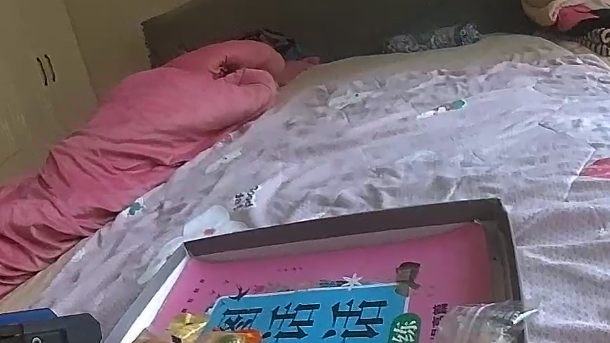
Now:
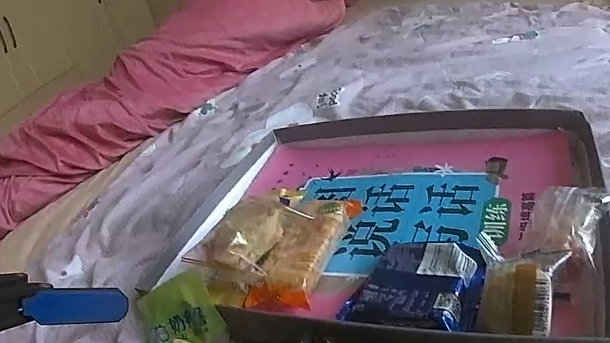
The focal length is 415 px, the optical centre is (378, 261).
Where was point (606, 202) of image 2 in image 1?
[518, 322]
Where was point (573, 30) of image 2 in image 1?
[501, 93]
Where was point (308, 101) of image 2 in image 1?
[225, 203]
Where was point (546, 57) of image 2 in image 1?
[471, 128]
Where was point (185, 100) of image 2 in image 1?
[115, 198]
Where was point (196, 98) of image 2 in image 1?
[126, 195]
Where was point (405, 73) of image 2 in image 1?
[325, 162]
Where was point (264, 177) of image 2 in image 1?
[175, 296]
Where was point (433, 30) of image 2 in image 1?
[358, 109]
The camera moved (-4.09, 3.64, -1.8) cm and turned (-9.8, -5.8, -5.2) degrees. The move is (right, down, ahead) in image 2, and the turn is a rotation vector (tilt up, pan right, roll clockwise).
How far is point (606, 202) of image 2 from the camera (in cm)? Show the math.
Same point in image 1: (518, 322)
Lens distortion: too large to triangulate
Depth: about 20.2 cm
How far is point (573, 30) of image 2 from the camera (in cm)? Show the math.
Same point in image 1: (501, 93)
Lens distortion: too large to triangulate
Depth: about 62.8 cm
